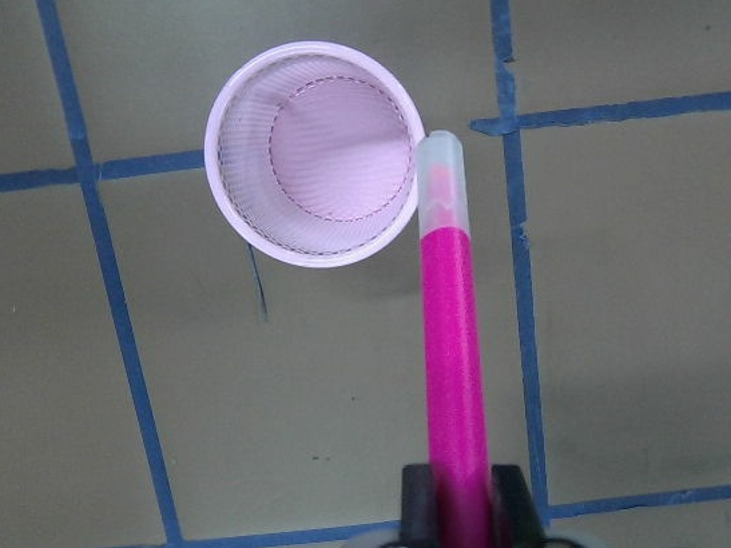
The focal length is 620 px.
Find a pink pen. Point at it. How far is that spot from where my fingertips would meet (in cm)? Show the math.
Where the fingertips would meet: pixel (461, 503), depth ≈ 16.0 cm
Pink pen: pixel (453, 360), depth ≈ 16.6 cm
Ahead = object depth - fingertip depth = 16.6 - 16.0 = 0.6 cm
Right of the fingertips ≈ -0.2 cm
Down from the fingertips ≈ -3.6 cm
Total distance = sqrt(ahead^2 + right^2 + down^2) = sqrt(0.6^2 + (-0.2)^2 + (-3.6)^2) = 3.7 cm
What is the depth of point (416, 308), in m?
0.370
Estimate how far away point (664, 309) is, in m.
0.371
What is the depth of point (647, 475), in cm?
39.7
